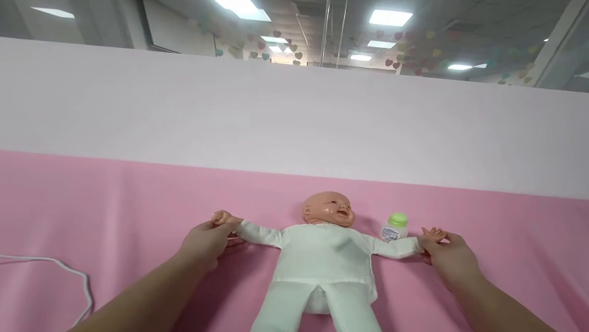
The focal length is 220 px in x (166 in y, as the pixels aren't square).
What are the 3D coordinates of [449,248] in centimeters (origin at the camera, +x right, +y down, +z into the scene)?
(27.5, 19.4, 34.7)

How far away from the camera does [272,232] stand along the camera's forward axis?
18.50 inches

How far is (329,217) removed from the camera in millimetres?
451

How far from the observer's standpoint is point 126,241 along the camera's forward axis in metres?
0.499

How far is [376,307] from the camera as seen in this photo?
1.034 ft

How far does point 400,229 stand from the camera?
45.3 cm

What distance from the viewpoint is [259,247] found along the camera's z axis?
47.1 cm

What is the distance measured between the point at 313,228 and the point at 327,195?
0.107 m

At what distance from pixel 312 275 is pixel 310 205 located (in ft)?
0.632

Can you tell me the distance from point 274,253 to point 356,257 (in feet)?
0.568

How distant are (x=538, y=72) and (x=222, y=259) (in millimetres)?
2871

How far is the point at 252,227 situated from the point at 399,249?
305mm

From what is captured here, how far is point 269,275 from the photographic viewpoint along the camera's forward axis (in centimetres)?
39.2

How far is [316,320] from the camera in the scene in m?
0.302

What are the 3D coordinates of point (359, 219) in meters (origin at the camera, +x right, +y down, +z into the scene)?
(0.178, 0.194, 0.575)

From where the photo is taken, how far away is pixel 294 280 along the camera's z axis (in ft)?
1.049

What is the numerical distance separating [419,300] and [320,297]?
17.5cm

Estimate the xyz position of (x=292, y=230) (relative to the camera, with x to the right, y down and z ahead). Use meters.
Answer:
(-0.003, 0.176, 0.453)
